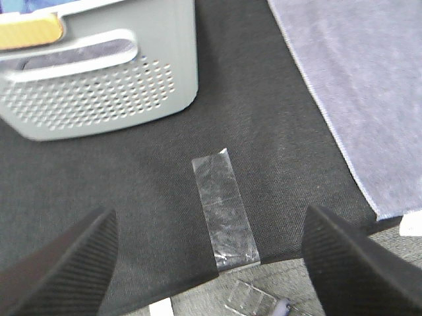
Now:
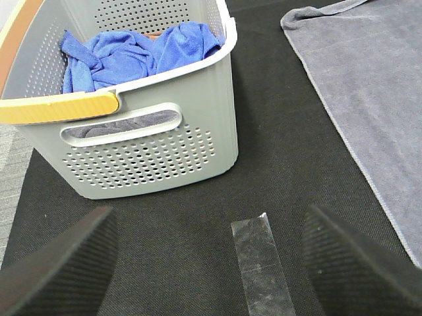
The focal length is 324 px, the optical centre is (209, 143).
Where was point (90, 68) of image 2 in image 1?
out of view
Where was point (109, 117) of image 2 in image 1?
[52, 46]
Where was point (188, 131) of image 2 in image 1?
[145, 64]
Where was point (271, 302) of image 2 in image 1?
[231, 231]
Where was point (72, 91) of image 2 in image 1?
[2, 11]
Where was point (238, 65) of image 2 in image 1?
out of view
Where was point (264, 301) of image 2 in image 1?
[225, 231]
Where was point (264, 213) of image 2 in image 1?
[225, 149]
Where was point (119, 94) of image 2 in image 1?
[62, 18]
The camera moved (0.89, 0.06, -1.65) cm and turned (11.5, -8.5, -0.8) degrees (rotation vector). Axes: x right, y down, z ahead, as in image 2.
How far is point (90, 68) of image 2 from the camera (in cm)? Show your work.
Same point in image 1: out of view, so can't triangulate
Depth by eye ≈ 51.3 cm
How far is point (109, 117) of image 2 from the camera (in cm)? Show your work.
Same point in image 1: (52, 46)
Lens distortion: small
Without the rotation = (52, 46) rotated by (-11.5, 8.5, 0.8) degrees = (113, 116)
Parallax in x = 113 - 109 = 4 px, too small to triangulate
Depth by eye ≈ 30.4 cm
